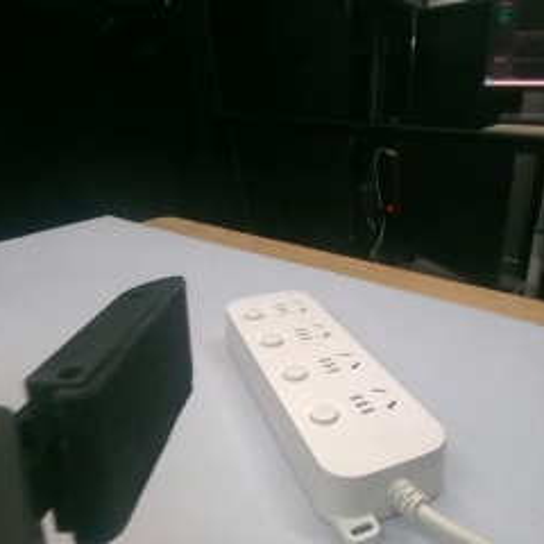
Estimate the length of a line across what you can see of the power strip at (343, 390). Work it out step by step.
Real size: about 7.4 cm
Edges: (275, 436), (381, 366)
Size in the image = sqrt((381 - 275)^2 + (436 - 366)^2) = 127 px
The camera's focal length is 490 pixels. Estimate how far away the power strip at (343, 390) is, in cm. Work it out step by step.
Distance = focal length * real size / size in the image = 490 * 7.4 / 127 = 28.6 cm
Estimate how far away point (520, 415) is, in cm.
30.8
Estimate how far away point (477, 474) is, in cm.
26.2
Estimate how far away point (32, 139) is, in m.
1.00
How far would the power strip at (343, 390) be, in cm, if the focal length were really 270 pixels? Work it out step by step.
Distance = focal length * real size / size in the image = 270 * 7.4 / 127 = 15.7 cm
